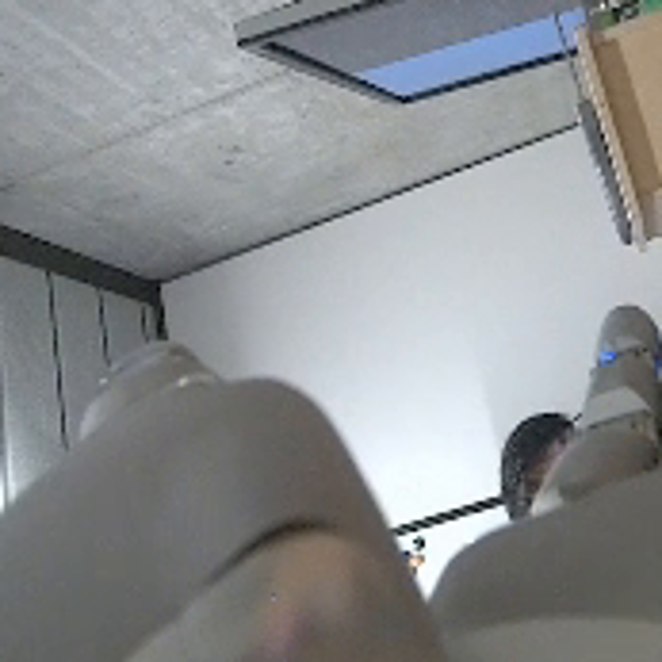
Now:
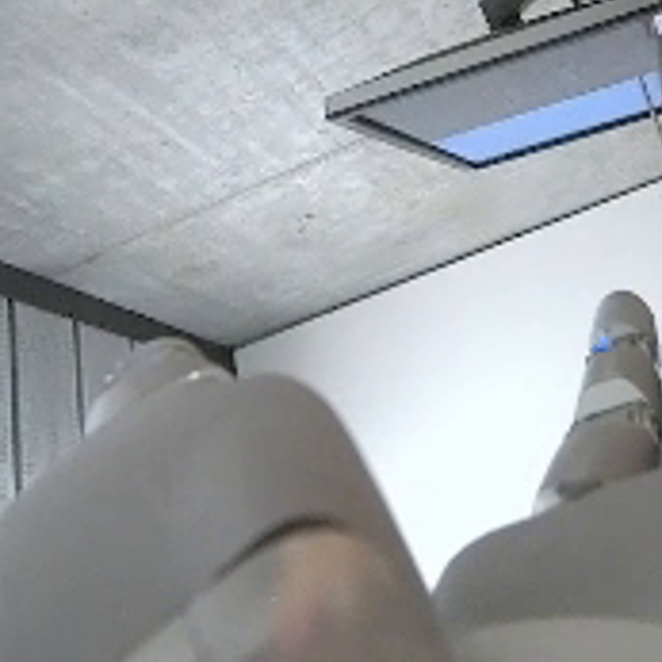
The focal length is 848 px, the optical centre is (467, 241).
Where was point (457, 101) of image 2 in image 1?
[378, 32]
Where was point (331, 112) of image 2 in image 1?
[240, 39]
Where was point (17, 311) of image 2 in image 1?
out of view
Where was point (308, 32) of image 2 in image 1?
out of view
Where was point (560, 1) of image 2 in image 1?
out of view
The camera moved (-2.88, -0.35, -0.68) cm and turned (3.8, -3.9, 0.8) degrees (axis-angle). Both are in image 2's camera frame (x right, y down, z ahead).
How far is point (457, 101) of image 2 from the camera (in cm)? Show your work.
Same point in image 1: (378, 32)
Lens distortion: small, but non-square pixels can throw off triangulation
Depth by eye ~ 99.2 cm
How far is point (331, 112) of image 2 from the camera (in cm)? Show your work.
Same point in image 1: (240, 39)
Lens distortion: small, but non-square pixels can throw off triangulation
Depth by eye ~ 91.6 cm
